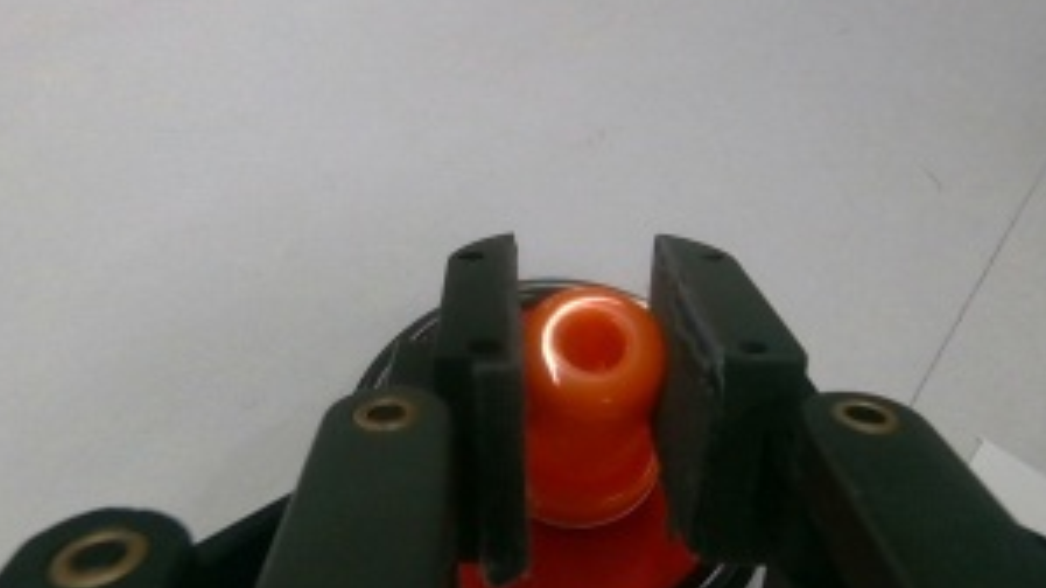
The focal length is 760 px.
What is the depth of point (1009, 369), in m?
0.144
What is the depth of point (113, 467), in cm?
12.8
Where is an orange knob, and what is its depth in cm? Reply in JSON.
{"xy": [596, 351], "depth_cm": 9.8}
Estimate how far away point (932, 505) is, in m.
0.061
